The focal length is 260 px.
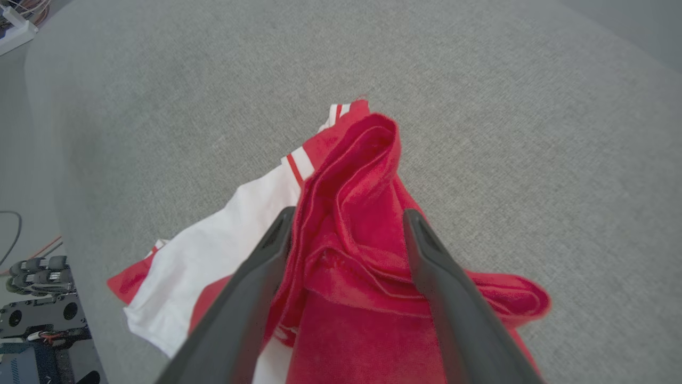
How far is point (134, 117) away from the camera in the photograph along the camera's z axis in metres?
0.227

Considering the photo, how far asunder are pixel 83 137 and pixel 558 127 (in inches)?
15.39

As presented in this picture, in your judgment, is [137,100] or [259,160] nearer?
[259,160]

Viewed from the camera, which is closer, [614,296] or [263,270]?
[263,270]

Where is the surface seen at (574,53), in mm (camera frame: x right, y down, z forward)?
(183, -108, 193)

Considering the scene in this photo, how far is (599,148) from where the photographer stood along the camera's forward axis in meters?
0.160

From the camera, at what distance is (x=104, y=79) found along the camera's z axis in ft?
0.839

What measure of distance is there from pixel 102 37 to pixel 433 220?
39.9 centimetres

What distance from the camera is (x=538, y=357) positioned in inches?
4.91

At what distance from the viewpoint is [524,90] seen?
0.180 m

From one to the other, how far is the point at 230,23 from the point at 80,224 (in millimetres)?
220

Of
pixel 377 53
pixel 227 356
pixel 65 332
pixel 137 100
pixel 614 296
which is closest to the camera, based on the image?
pixel 227 356

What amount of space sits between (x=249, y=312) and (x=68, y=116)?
332 millimetres

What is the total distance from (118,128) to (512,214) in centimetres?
31.6

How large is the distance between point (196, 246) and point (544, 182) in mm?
208

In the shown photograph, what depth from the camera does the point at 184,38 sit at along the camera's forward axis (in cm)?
24.9

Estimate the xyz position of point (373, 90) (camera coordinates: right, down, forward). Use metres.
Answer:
(0.025, -0.075, 0.192)

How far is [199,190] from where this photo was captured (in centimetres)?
18.8

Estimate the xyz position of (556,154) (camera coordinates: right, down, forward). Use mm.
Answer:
(137, -23, 160)

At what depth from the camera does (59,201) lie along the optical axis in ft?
0.725

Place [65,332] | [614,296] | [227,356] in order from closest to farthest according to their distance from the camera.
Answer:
[227,356] < [614,296] < [65,332]

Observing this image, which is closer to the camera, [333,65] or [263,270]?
[263,270]

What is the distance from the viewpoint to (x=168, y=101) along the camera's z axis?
22.3 centimetres
